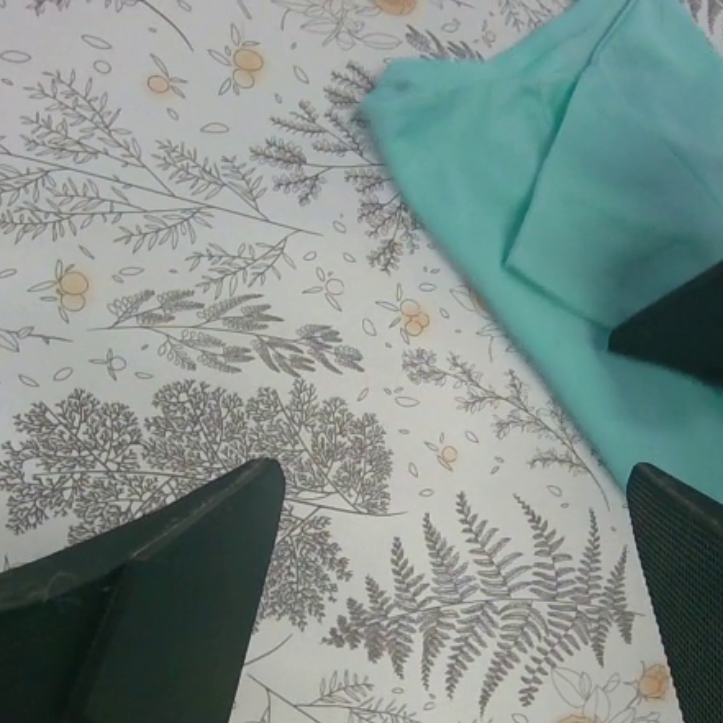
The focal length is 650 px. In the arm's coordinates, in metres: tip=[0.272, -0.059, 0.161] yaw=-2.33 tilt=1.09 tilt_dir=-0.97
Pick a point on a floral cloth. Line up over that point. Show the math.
Floral cloth: pixel (194, 282)
Spot straight below the gripper: (328, 493)
Error right in the image ≈ -0.062 m
Error up in the image ≈ 0.089 m
Image right, in the arm's axes = (cos(yaw), sin(yaw)) = (cos(-2.33), sin(-2.33)) = (-0.688, -0.725)
Image up, in the arm's axes = (-sin(yaw), cos(yaw)) = (0.725, -0.688)
Move = error right × image right + error up × image up = -0.062 × (-0.688, -0.725) + 0.089 × (0.725, -0.688) = (0.107, -0.016) m
New position = tip + move = (0.272, -0.059) + (0.107, -0.016) = (0.379, -0.075) m
Length of the move = √(0.107² + (-0.016)²) = 0.108 m
Already lined up (within 0.02 m)? 0.108 ≥ 0.02, so no
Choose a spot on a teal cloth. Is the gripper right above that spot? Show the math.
Teal cloth: pixel (584, 168)
Spot straight below the gripper: (328, 493)
Error right in the image ≈ 0.123 m
Error up in the image ≈ 0.171 m
Image right, in the arm's axes = (cos(yaw), sin(yaw)) = (cos(-2.33), sin(-2.33)) = (-0.688, -0.725)
Image up, in the arm's axes = (-sin(yaw), cos(yaw)) = (0.725, -0.688)
Move = error right × image right + error up × image up = 0.123 × (-0.688, -0.725) + 0.171 × (0.725, -0.688) = (0.039, -0.207) m
New position = tip + move = (0.272, -0.059) + (0.039, -0.207) = (0.311, -0.266) m
Length of the move = √(0.039² + (-0.207)²) = 0.211 m
Lined up (within 0.02 m)? 0.211 ≥ 0.02, so no
